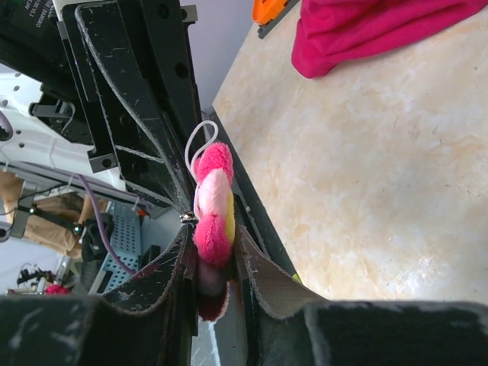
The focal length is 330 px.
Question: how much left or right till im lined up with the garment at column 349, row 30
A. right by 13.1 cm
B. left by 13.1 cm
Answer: A. right by 13.1 cm

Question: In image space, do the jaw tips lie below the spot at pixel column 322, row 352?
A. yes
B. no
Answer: B. no

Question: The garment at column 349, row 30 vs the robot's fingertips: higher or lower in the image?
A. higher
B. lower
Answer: A. higher

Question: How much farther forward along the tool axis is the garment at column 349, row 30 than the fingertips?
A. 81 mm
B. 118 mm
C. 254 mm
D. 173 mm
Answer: C. 254 mm

